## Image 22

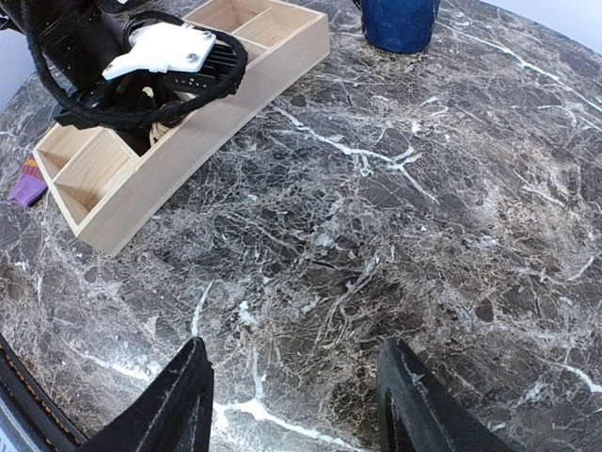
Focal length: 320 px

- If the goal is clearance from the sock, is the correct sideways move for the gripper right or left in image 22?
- right
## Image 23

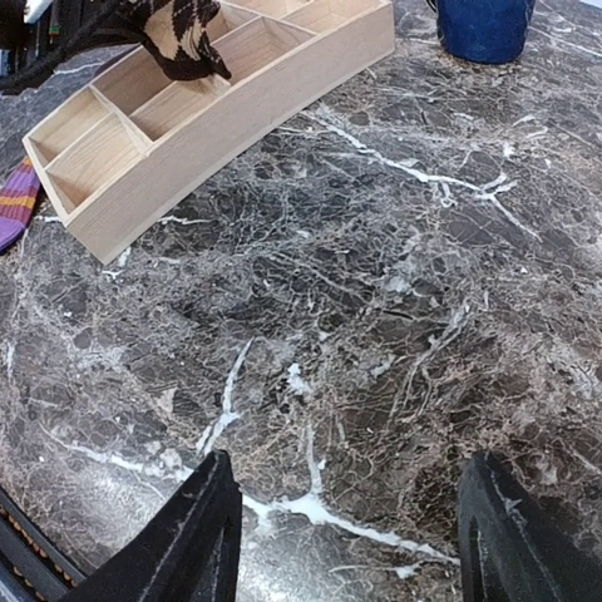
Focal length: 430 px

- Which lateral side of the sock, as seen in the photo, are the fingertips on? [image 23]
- right
